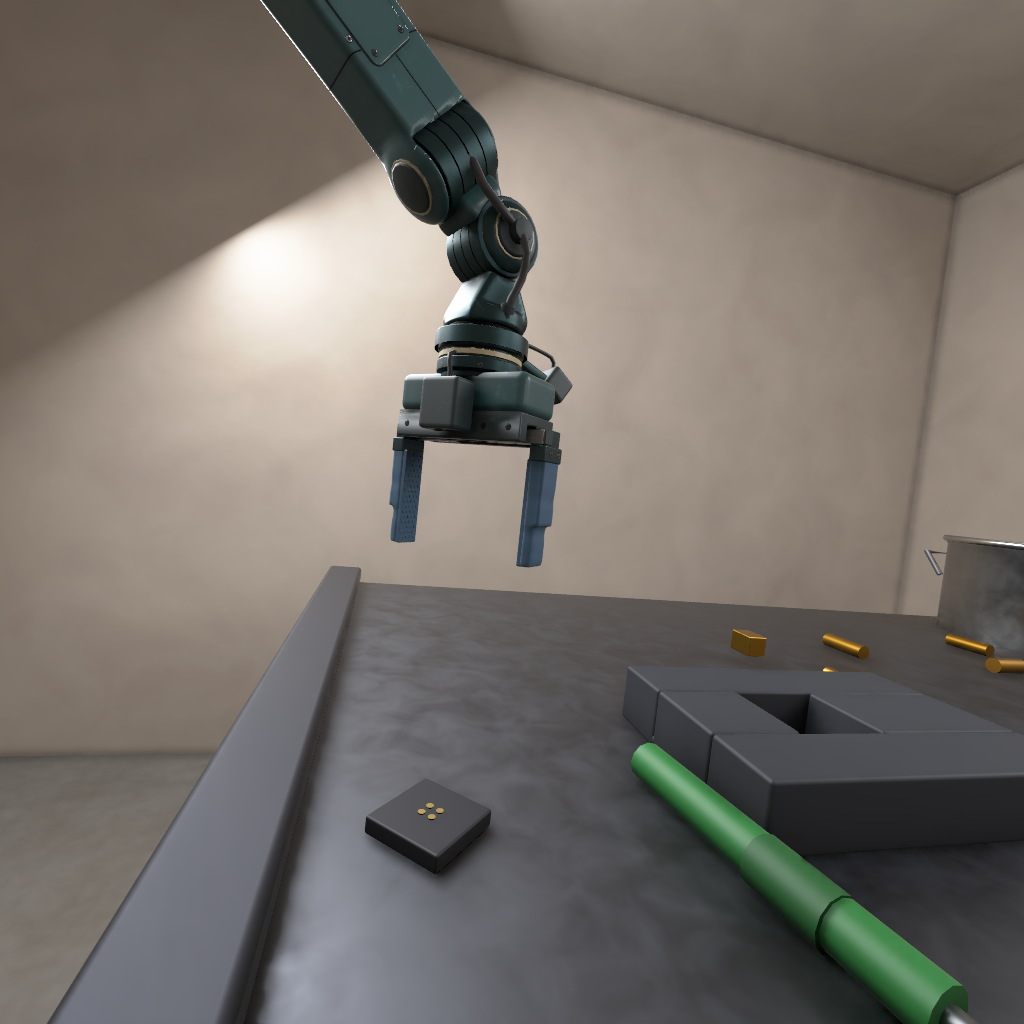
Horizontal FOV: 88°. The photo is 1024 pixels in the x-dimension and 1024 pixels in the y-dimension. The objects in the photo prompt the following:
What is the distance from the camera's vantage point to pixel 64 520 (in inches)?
67.73

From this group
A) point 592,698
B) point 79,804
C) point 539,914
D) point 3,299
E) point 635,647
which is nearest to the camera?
point 539,914

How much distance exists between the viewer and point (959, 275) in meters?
2.386

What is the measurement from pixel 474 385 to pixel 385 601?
847 millimetres

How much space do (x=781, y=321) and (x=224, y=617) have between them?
98.60 inches

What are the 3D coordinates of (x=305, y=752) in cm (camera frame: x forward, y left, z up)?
(44.2, 17.3, -20.1)

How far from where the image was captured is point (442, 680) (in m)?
0.721

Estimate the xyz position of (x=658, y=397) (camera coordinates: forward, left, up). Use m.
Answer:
(2.166, -0.600, 0.469)

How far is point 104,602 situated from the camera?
1763 mm

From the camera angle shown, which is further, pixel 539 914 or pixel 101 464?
pixel 101 464

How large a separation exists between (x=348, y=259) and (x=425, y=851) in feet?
6.357

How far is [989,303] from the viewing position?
7.390ft

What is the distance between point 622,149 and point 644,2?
1.459 feet

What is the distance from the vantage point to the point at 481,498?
2.028 metres

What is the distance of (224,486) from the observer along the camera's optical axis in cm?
182.1

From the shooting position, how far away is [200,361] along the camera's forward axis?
1.777 meters

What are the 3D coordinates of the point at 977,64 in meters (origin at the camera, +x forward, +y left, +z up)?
(1.744, -1.536, 1.476)

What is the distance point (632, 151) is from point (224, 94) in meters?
1.455

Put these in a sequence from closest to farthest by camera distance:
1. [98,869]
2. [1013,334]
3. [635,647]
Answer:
[635,647] < [98,869] < [1013,334]

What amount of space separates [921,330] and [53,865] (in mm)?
3658

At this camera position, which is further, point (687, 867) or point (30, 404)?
point (30, 404)

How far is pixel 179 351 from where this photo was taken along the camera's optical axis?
1.761 metres

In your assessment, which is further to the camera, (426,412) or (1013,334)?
(1013,334)
